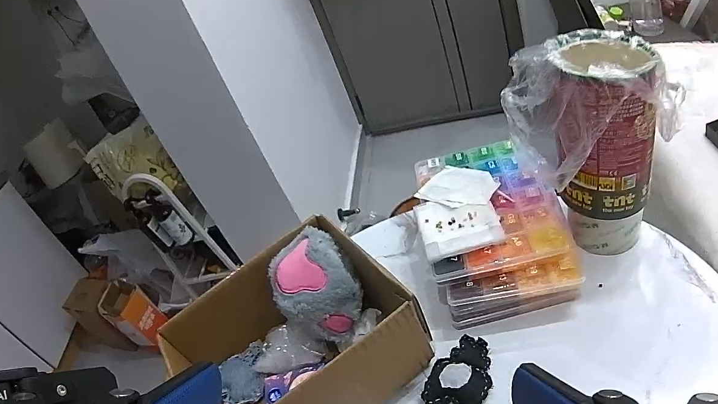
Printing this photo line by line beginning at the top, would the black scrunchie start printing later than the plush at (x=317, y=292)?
Yes

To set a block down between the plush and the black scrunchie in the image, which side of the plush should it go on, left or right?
Right

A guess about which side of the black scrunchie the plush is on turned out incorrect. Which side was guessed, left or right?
Right

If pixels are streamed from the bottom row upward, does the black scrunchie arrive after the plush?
No

